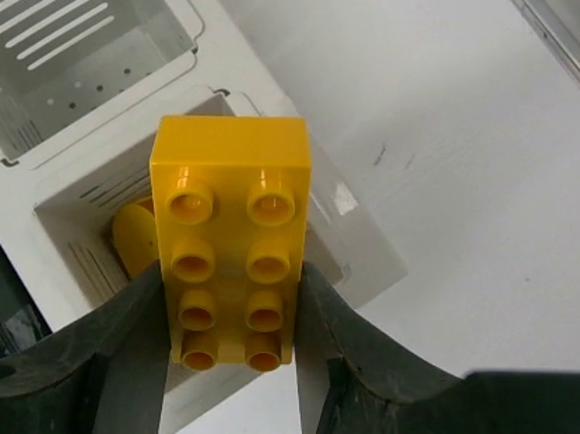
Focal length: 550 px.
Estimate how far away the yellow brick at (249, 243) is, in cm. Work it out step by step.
True size: about 3.1 cm
Edge pixels: (158, 242), (302, 244)
Apparent size = sqrt((302 - 158)^2 + (244 - 242)^2) = 144 px
Distance = focal length * true size / apparent size = 550 * 3.1 / 144 = 11.8 cm
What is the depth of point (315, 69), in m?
0.321
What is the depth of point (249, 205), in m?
0.109
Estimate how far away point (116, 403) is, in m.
0.087
